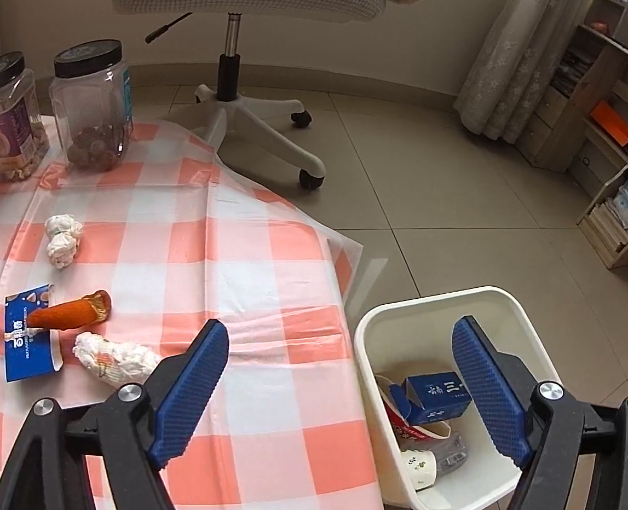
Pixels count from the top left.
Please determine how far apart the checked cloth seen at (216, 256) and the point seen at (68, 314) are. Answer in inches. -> 6.3
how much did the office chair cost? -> can't tell from the photo, there's no price shown for it.
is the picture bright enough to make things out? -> yeah, it's lit well enough to see everything clearly.
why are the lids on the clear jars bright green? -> they aren't green, the jar lids are black.
